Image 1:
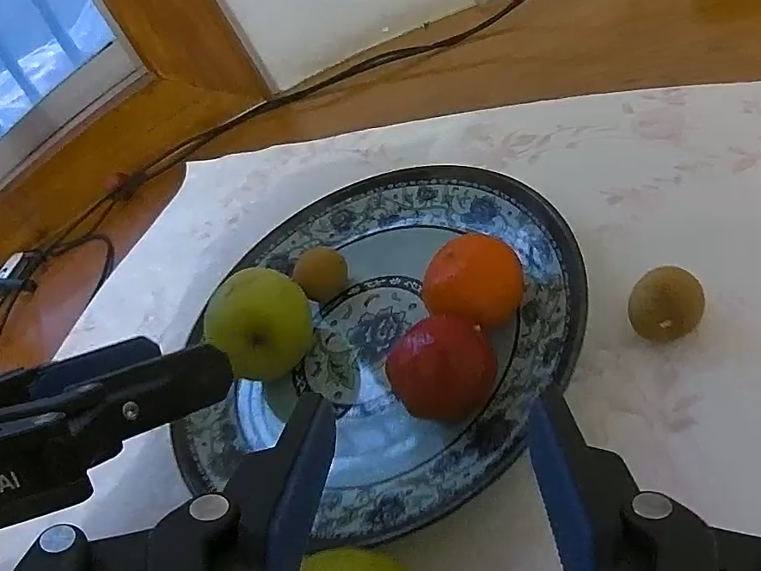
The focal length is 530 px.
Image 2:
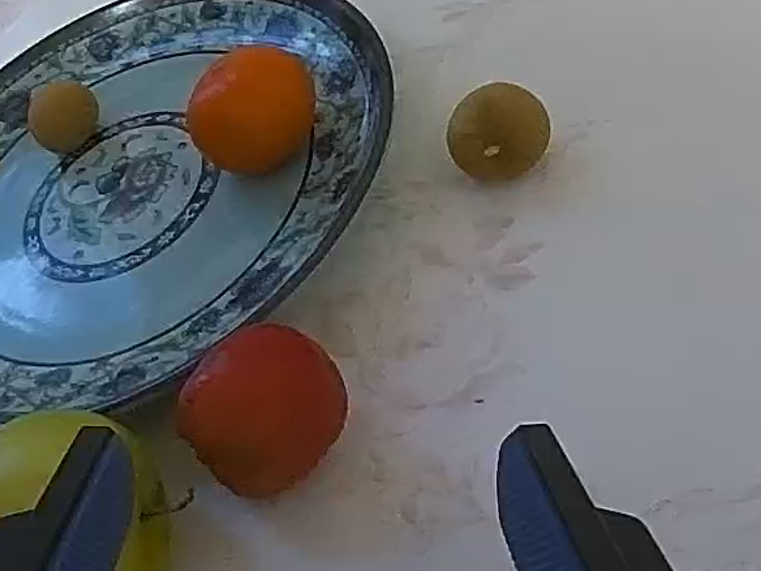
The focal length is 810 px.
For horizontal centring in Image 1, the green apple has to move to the right.
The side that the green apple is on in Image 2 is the left.
